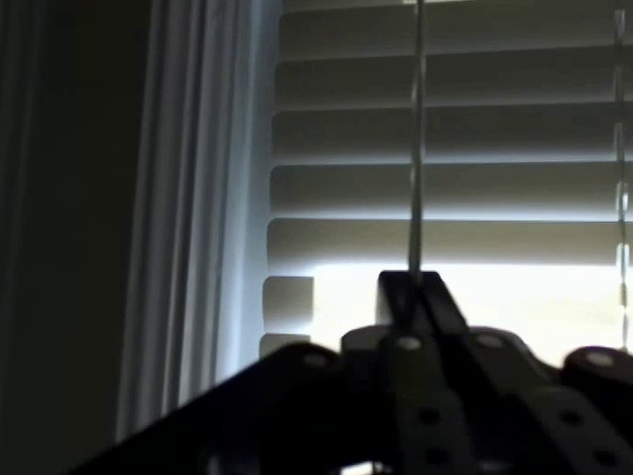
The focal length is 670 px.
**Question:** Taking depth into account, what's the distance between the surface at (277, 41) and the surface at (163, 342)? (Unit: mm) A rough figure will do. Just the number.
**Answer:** 129

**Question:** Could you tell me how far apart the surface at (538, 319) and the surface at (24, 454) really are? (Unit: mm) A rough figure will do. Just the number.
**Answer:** 178

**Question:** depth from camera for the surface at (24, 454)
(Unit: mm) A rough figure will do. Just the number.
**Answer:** 220

